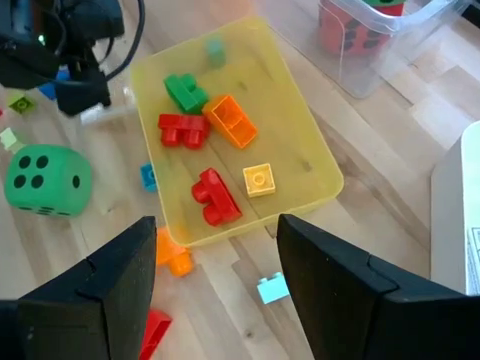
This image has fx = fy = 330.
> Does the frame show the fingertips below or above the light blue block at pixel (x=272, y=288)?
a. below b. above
b.
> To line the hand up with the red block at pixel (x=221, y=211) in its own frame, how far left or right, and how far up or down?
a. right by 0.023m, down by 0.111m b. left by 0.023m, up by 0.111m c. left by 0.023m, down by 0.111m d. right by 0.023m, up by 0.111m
a.
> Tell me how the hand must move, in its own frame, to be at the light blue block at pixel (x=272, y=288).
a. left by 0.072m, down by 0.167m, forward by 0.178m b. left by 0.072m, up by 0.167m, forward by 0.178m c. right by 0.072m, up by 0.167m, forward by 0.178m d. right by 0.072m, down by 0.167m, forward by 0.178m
d.
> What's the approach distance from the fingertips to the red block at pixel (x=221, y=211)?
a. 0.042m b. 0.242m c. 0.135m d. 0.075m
b.
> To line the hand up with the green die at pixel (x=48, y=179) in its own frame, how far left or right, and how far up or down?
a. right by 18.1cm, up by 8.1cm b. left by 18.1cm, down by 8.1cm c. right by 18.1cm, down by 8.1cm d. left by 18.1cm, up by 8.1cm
b.
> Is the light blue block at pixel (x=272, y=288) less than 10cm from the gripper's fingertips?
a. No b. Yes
a.
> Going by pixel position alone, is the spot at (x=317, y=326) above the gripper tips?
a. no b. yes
a.
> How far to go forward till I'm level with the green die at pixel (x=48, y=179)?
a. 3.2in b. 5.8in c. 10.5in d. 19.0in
c.
